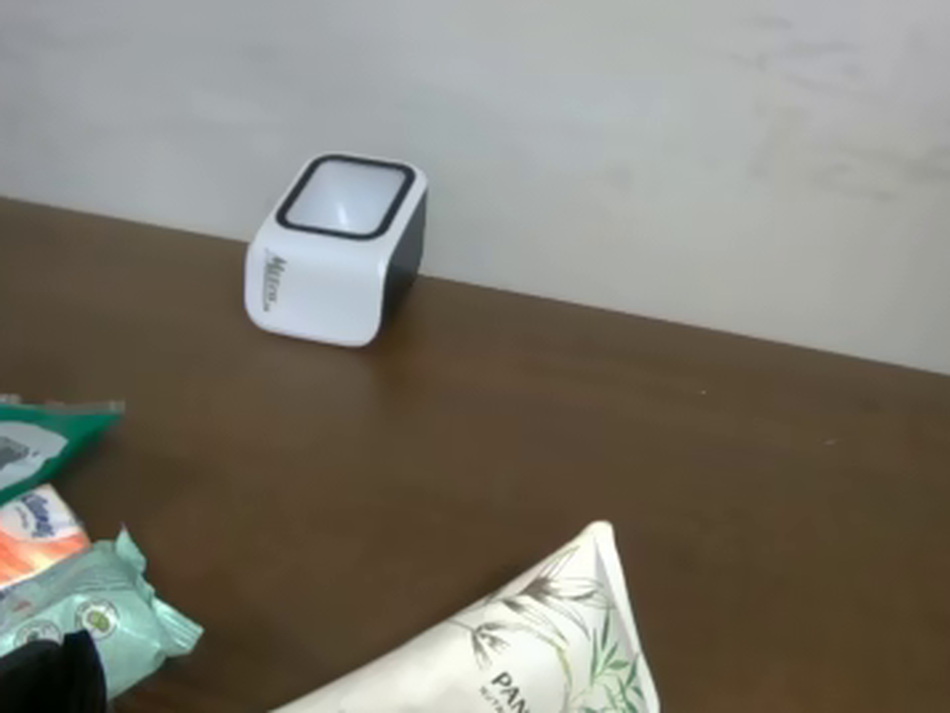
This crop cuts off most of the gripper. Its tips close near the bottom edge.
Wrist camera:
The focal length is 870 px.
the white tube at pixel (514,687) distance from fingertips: 7 in.
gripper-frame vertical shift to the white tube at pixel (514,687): Down: 5 in.
